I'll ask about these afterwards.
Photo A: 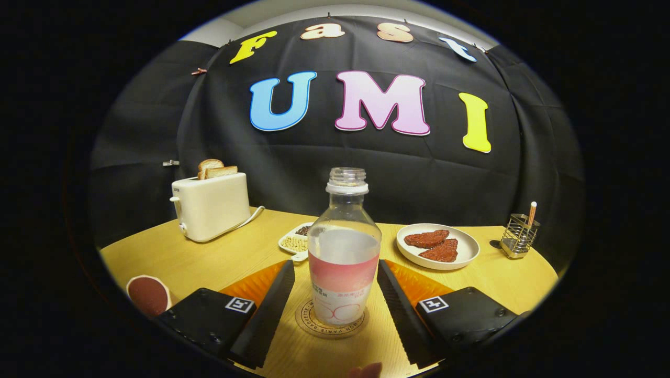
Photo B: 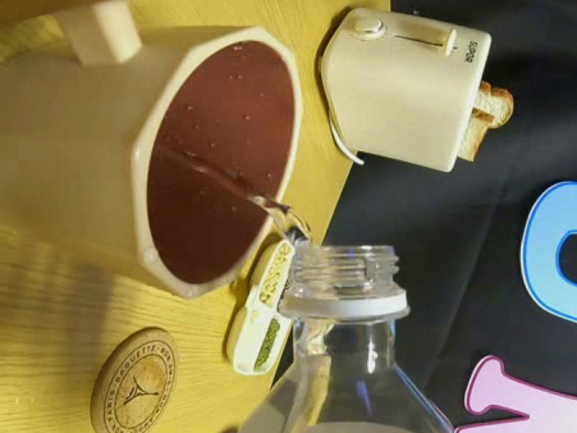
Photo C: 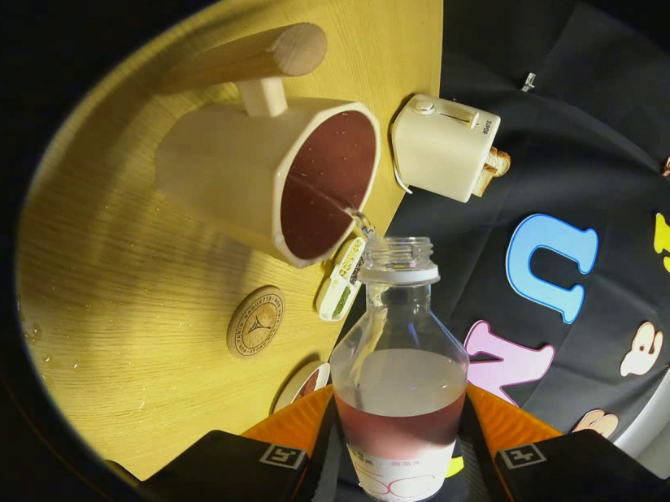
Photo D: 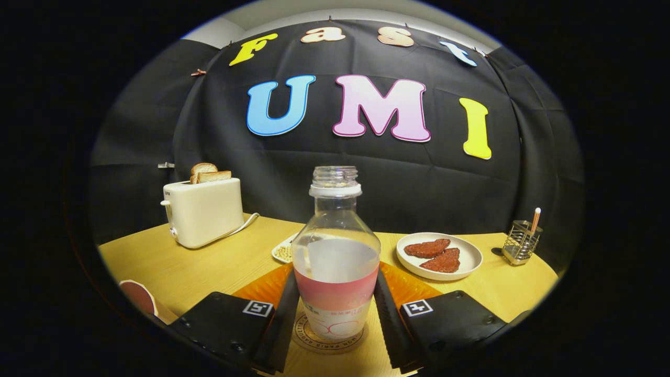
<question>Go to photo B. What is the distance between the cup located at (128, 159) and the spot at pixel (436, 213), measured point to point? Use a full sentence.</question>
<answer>The estimated distance from the spot at pixel (436, 213) to the cup located at (128, 159) is 0.654 metres.</answer>
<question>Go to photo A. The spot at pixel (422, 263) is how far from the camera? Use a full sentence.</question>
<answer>Along the camera's viewing axis, the spot at pixel (422, 263) is 0.250 metres out.</answer>
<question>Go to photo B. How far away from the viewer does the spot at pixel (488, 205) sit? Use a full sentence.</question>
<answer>Measured from the camera, the spot at pixel (488, 205) is 0.653 metres away.</answer>
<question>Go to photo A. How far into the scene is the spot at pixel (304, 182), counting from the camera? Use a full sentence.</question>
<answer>The spot at pixel (304, 182) appears at a camera distance of 0.602 metres.</answer>
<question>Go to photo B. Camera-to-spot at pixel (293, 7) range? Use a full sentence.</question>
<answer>The depth of the spot at pixel (293, 7) is 0.333 metres.</answer>
